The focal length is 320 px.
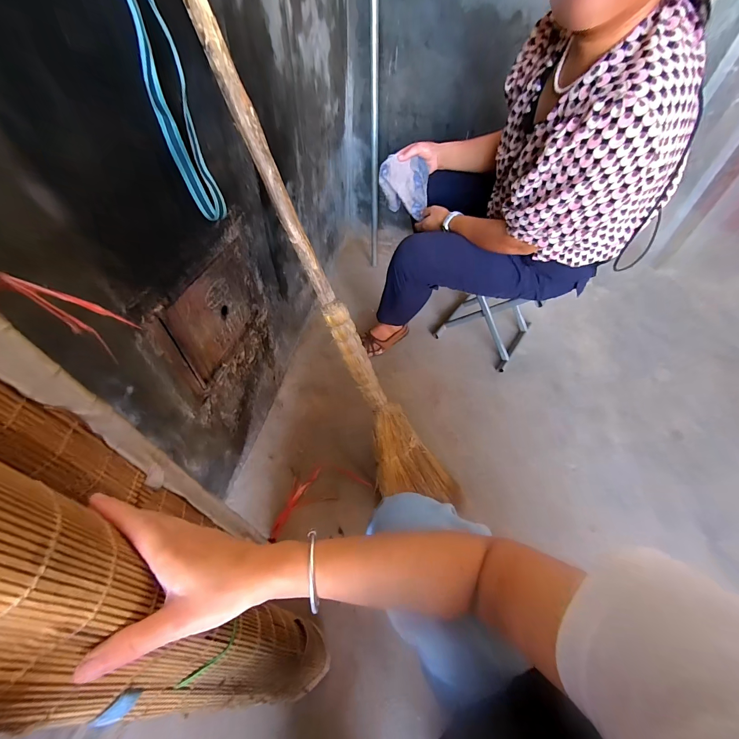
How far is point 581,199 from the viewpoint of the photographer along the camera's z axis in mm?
555

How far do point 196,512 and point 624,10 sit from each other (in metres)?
0.94

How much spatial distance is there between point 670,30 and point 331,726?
4.055 ft

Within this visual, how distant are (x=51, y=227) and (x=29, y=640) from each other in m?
0.35

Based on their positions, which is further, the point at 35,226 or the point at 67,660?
the point at 35,226

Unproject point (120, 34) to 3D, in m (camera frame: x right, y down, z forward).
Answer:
(-0.271, -0.365, 0.352)

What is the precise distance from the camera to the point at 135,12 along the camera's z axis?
35.1 centimetres

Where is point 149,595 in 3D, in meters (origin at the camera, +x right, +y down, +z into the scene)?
(-0.168, 0.173, 0.247)

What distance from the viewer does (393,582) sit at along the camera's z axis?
0.921ft

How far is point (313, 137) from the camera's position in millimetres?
948

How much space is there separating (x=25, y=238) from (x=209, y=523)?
0.42m

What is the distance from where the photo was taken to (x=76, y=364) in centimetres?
37.4

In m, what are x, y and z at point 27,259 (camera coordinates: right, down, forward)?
(-0.328, -0.106, 0.310)

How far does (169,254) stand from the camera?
0.48 meters

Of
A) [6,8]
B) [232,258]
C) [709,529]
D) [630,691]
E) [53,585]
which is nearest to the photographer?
[630,691]

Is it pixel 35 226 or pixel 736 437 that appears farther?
pixel 736 437

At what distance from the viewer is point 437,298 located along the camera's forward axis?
49.56 inches

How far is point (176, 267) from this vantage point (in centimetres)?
50.0

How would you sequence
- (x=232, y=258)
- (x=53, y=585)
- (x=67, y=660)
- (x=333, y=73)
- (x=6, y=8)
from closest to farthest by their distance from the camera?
(x=53, y=585), (x=67, y=660), (x=6, y=8), (x=232, y=258), (x=333, y=73)

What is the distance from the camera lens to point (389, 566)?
28.4cm

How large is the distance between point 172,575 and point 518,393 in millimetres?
1044

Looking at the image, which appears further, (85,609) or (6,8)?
(6,8)

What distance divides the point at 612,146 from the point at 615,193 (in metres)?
0.08
